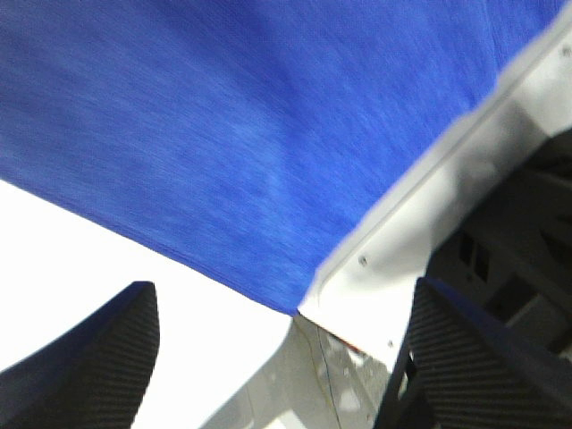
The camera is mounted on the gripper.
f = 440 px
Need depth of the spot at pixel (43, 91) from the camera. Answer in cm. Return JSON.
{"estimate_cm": 16}
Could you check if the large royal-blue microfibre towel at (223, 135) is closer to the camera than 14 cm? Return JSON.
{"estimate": false}
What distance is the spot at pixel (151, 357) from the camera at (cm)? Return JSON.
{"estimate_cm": 11}
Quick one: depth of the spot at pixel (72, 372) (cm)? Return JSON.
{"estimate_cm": 8}
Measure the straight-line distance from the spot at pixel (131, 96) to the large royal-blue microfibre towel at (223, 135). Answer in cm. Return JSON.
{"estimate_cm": 4}
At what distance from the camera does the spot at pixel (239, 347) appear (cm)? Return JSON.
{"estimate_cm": 25}
